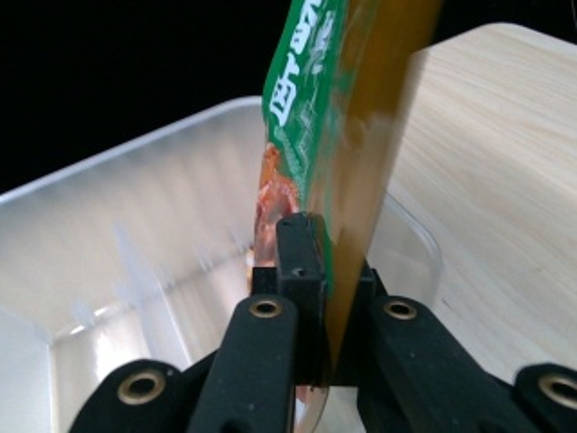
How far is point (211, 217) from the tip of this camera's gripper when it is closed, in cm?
12.7

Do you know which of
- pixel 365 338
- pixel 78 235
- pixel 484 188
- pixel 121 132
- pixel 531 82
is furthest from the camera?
pixel 121 132

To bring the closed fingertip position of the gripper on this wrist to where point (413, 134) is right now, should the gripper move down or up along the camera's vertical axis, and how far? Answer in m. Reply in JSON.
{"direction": "up", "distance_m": 0.069}

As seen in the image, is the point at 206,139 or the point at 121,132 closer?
the point at 206,139

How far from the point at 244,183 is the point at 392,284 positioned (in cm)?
10.0

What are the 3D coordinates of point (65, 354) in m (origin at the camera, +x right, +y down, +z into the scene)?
(-0.127, 0.078, 0.216)

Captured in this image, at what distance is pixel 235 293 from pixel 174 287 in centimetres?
3.9

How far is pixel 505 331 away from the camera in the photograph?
0.192 metres

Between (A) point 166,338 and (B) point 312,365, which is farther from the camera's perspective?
(A) point 166,338

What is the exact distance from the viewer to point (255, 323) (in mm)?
67

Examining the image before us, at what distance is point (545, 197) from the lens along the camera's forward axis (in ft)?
0.800

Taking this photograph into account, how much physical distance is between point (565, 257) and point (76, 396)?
0.885 ft

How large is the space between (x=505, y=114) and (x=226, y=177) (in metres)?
0.223

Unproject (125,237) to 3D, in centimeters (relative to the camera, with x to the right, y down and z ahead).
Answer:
(-8.8, 1.1, 20.7)

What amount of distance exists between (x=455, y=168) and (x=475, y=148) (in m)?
0.026

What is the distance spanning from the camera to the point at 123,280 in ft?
0.728

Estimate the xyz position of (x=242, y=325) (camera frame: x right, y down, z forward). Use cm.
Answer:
(-0.8, 1.9, 6.6)

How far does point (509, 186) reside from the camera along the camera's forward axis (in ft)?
0.833

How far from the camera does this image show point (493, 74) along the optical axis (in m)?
0.342

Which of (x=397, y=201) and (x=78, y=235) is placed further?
(x=397, y=201)

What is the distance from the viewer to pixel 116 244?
0.207m

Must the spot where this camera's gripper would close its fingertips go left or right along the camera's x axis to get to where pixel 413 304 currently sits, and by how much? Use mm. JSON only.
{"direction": "right", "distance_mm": 20}

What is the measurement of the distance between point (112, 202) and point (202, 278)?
73mm

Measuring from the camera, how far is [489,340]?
0.626ft

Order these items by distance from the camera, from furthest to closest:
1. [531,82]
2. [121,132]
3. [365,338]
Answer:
[121,132] → [531,82] → [365,338]

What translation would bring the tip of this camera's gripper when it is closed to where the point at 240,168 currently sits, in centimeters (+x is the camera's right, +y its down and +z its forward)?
(-3.0, -3.3, 10.6)

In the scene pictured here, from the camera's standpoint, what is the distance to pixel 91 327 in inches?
8.84
